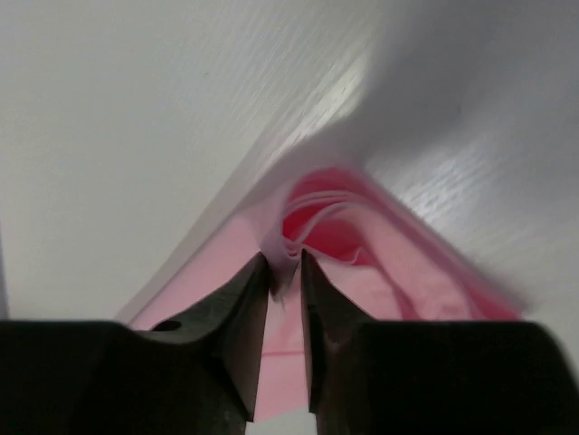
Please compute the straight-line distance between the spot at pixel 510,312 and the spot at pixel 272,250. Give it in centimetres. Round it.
Roughly 11 cm in a straight line.

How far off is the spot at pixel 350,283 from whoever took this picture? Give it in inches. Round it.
The spot at pixel 350,283 sits about 7 in away.

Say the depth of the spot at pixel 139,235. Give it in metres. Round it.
Close to 0.25 m.

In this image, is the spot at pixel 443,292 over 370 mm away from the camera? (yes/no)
No.

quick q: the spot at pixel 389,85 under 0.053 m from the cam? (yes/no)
No.

